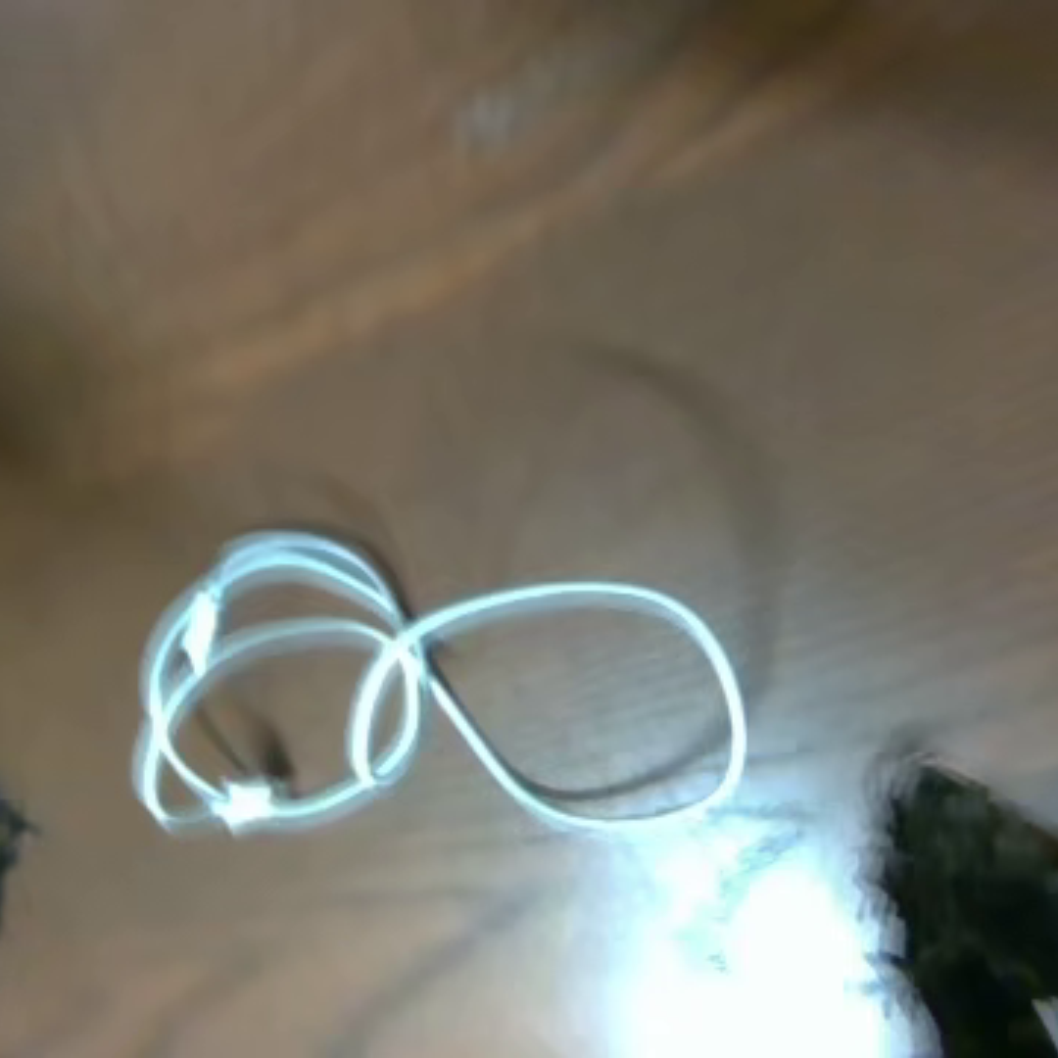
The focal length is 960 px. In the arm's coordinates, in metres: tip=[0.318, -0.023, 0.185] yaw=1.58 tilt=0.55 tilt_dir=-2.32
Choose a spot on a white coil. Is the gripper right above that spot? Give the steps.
White coil: pixel (201, 650)
Going straight down, the gripper lands at: (689, 612)
Offset right in the image ≈ -0.169 m
Offset up in the image ≈ -0.025 m
Image right, in the arm's axes = (cos(yaw), sin(yaw)) = (cos(1.58), sin(1.58)) = (-0.009, 1.000)
Image up, in the arm's axes = (-sin(yaw), cos(yaw)) = (-1.000, -0.009)
Move = offset right × image right + offset up × image up = -0.169 × (-0.009, 1.000) + (-0.025) × (-1.000, -0.009) = (0.027, -0.169) m
New position = tip + move = (0.318, -0.023) + (0.027, -0.169) = (0.345, -0.192) m
Distance to move = √(0.027² + (-0.169)²) = 0.171 m
Lined up (within 0.02 m)? 0.171 ≥ 0.02, so no
